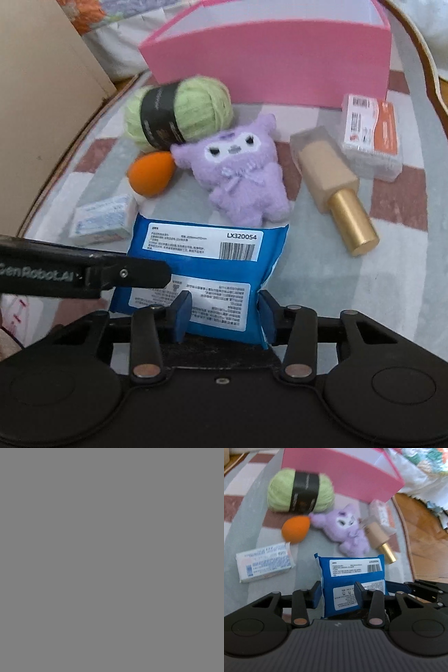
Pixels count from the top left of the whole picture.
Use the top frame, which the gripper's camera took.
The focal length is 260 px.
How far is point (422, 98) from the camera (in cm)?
21.4
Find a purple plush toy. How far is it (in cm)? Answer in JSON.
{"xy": [242, 172], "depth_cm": 19.2}
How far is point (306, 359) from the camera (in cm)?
6.1
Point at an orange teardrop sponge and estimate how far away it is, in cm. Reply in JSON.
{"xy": [151, 172], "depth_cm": 23.3}
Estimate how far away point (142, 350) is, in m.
0.066
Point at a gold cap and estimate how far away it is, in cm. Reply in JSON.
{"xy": [354, 222], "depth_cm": 16.1}
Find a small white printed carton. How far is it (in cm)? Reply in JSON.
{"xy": [101, 221], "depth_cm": 23.9}
